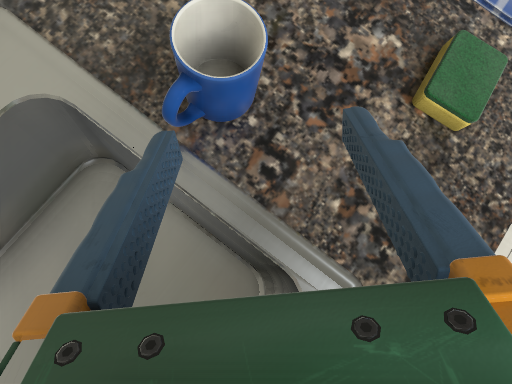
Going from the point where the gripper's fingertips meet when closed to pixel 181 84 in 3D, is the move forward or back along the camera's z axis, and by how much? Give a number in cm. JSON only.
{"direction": "forward", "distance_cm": 10.7}

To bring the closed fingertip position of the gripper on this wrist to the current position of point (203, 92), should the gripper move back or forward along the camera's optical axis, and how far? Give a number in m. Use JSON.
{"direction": "forward", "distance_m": 0.127}

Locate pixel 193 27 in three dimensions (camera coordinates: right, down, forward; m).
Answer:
(-0.057, -0.149, 0.303)

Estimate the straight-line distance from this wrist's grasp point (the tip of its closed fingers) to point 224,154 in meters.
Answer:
0.193

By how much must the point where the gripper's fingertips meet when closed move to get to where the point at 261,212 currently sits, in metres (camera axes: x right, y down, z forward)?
(0.004, 0.049, 0.178)

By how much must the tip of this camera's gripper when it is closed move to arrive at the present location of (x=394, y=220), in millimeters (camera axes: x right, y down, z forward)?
(41, 37, -63)

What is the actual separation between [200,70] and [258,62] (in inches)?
4.39

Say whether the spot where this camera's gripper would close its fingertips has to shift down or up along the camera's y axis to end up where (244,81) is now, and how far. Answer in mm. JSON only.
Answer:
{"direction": "up", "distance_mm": 65}

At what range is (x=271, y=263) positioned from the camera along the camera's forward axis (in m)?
0.359

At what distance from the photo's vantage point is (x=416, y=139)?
38.0 centimetres

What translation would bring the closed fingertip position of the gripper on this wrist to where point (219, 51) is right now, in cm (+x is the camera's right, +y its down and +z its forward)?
(-4.0, -12.0, 18.8)

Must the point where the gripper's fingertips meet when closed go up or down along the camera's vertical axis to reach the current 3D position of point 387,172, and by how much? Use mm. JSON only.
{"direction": "down", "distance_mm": 22}

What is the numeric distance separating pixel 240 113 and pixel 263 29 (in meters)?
0.092

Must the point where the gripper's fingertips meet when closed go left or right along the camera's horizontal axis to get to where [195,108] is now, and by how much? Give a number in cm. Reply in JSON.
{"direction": "left", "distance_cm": 6.2}

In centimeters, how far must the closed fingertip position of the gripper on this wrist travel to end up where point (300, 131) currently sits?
21.1

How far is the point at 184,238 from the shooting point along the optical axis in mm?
502

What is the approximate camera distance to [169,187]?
5.76 inches

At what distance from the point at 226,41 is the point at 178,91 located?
10.1 cm

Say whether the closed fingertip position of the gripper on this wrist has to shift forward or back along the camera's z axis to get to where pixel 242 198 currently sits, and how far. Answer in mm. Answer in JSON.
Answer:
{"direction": "forward", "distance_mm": 179}

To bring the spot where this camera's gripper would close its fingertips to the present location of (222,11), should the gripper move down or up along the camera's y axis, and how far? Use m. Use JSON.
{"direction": "up", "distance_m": 0.132}
